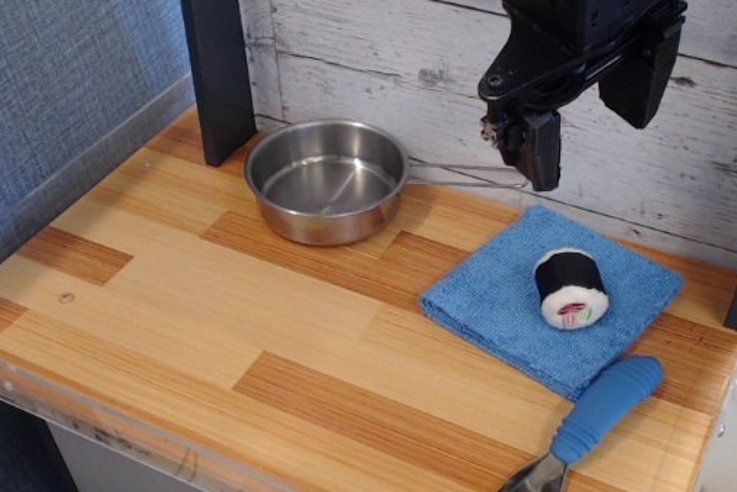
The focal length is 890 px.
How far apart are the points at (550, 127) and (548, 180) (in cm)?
3.3
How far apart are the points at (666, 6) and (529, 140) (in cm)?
7.9
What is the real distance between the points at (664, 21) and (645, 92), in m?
0.03
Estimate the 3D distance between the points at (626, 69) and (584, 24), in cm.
6.9
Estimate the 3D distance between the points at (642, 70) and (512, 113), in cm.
6.9
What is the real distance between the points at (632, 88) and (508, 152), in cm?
6.1
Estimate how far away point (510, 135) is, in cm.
34.5
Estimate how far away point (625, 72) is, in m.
0.38
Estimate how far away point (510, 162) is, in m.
0.39
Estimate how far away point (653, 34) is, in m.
0.36
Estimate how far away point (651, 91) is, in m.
0.37
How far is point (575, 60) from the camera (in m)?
0.33
